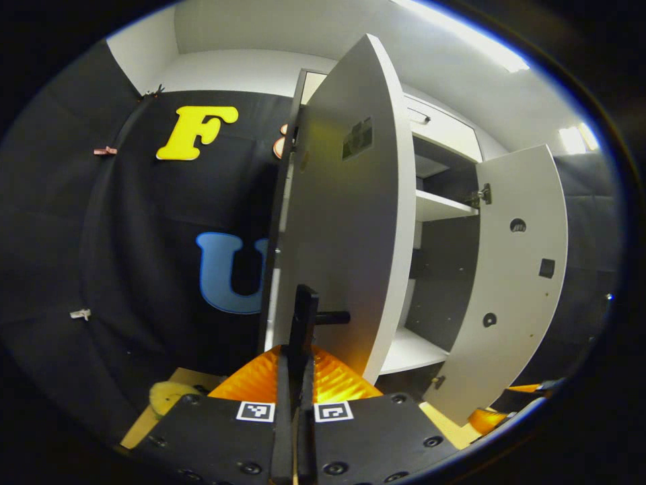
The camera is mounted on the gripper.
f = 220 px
The distance between the lens and the black bar handle seen at x=304, y=313 is 4.4 inches.
distance from the black bar handle seen at x=304, y=313 to the surface at x=413, y=253 is roughly 25.3 inches
Measured from the camera, the surface at x=207, y=194 is 24.2 inches away.
